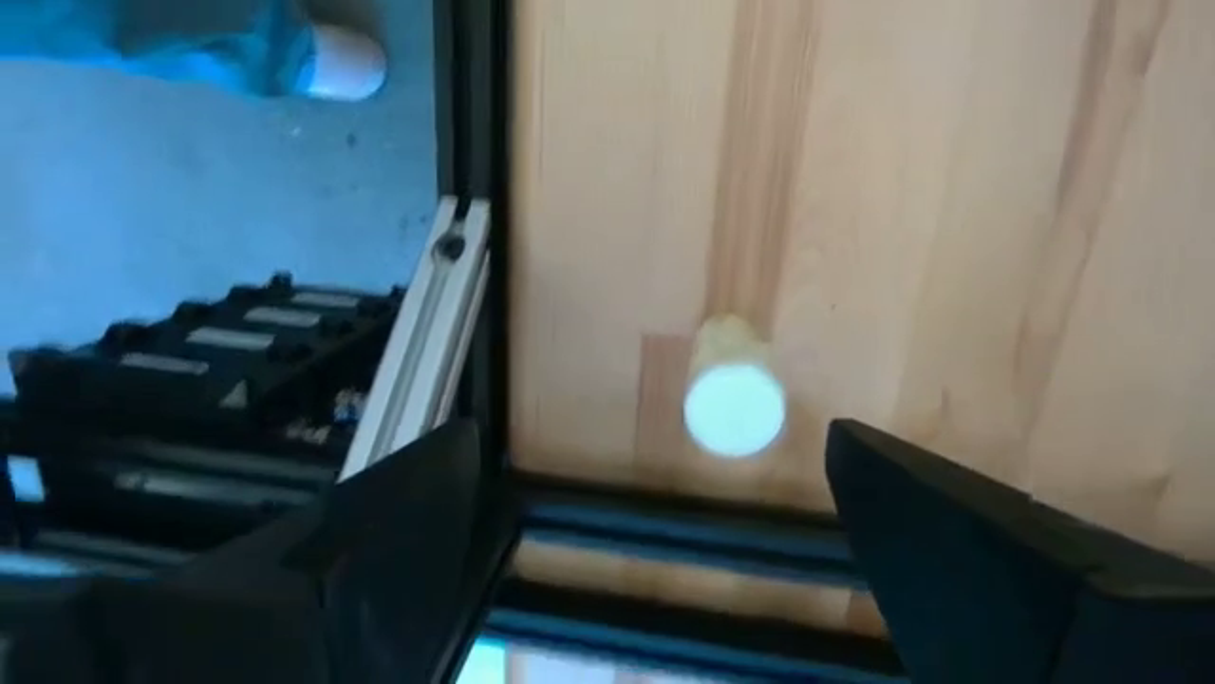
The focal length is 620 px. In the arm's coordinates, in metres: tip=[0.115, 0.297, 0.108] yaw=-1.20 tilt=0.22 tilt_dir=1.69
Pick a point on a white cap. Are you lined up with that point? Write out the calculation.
White cap: at (735, 392)
Spot straight below the gripper: (705, 293)
Gap right in the image ≈ 0.012 m
Gap up in the image ≈ -0.011 m
Image right, in the arm's axes = (cos(yaw), sin(yaw)) = (cos(-1.20), sin(-1.20)) = (0.362, -0.932)
Image up, in the arm's axes = (-sin(yaw), cos(yaw)) = (0.932, 0.362)
Move = gap right × image right + gap up × image up = 0.012 × (0.362, -0.932) + (-0.011) × (0.932, 0.362) = (-0.006, -0.015) m
Target = tip + move = (0.115, 0.297) + (-0.006, -0.015) = (0.109, 0.282) m
Length of the move = √((-0.006)² + (-0.015)²) = 0.016 m
Lined up (within 0.02 m)? 0.016 < 0.02, so yes
